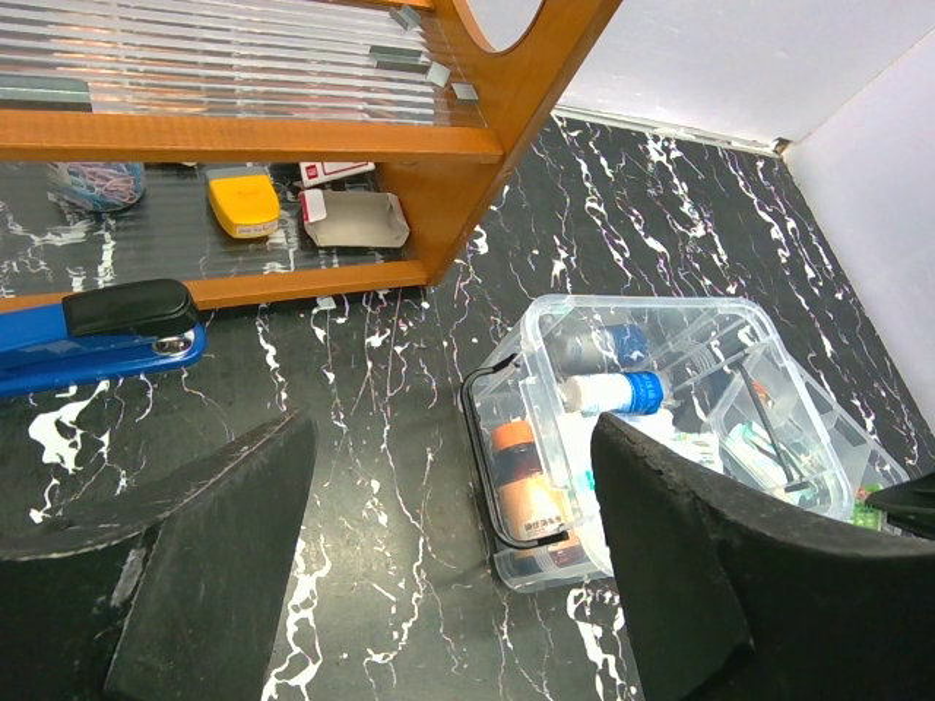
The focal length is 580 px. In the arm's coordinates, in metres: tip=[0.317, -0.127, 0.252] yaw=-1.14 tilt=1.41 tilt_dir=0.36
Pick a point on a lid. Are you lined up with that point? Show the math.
Lid: at (514, 434)
Going straight down, the gripper lands at: (298, 571)
Offset right in the image ≈ 0.126 m
Offset up in the image ≈ 0.092 m
Image right, in the arm's axes = (cos(yaw), sin(yaw)) = (cos(-1.14), sin(-1.14)) = (0.418, -0.909)
Image up, in the arm's axes = (-sin(yaw), cos(yaw)) = (0.909, 0.418)
Move = offset right * image right + offset up * image up = 0.126 * (0.418, -0.909) + 0.092 * (0.909, 0.418) = (0.136, -0.076) m
Target = tip + move = (0.317, -0.127) + (0.136, -0.076) = (0.453, -0.203) m
Length of the move = sqrt(0.136^2 + (-0.076)^2) = 0.156 m
Lined up (within 0.02 m)? 0.156 >= 0.02, so no
